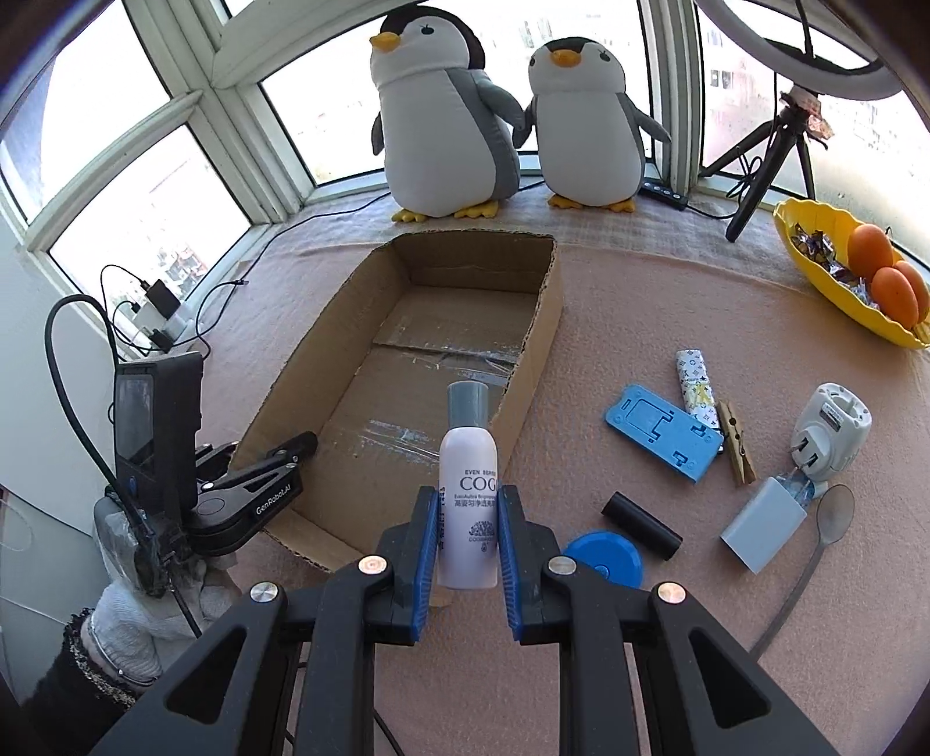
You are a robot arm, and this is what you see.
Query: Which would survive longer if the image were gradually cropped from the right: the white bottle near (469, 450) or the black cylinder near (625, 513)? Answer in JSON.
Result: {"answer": "the white bottle"}
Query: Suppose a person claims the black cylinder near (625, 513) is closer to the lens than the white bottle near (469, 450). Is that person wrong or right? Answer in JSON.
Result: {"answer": "wrong"}
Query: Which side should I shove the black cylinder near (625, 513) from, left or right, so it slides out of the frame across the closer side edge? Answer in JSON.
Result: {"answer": "left"}
